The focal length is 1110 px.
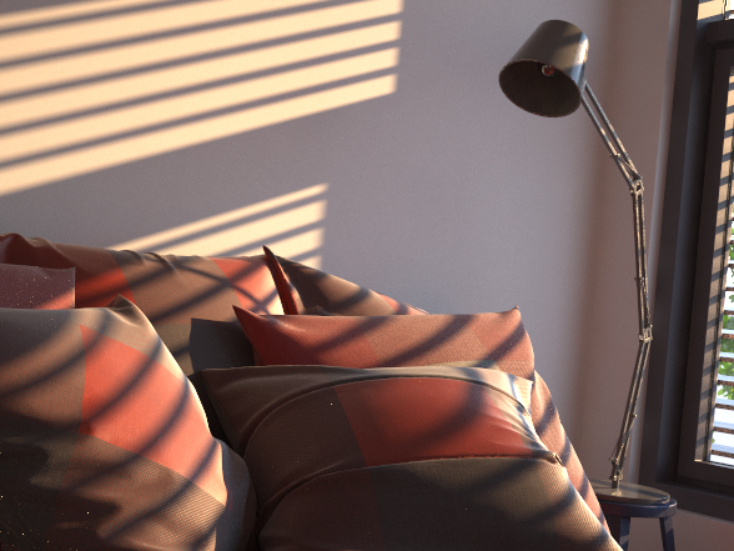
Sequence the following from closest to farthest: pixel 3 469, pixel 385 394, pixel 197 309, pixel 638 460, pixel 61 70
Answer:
pixel 3 469, pixel 385 394, pixel 197 309, pixel 61 70, pixel 638 460

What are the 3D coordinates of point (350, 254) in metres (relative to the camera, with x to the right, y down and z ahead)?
(-0.04, -0.05, 2.88)

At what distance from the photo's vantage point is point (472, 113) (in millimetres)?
3131

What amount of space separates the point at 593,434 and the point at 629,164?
954mm

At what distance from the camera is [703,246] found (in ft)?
11.0

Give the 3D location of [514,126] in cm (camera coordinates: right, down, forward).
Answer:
(43, -43, 324)

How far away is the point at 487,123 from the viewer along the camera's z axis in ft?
10.4

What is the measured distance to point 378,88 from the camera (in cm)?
292

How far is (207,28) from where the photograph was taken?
8.49ft

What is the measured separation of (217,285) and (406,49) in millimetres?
1024

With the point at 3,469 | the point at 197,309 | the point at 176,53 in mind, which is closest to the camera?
the point at 3,469

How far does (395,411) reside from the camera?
1.81 m

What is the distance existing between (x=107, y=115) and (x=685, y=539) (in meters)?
1.98

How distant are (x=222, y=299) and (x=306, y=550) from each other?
2.51ft

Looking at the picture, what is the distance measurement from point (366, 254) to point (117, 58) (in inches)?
33.0

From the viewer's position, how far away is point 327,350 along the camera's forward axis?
2.16 meters

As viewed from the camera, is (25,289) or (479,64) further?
(479,64)

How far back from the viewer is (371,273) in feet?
9.59

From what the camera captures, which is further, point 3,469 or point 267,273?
point 267,273

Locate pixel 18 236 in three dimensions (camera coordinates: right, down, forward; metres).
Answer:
(-0.67, -0.07, 2.10)

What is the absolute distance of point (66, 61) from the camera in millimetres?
2373

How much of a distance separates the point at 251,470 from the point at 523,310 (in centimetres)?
160

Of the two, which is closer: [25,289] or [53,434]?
[53,434]
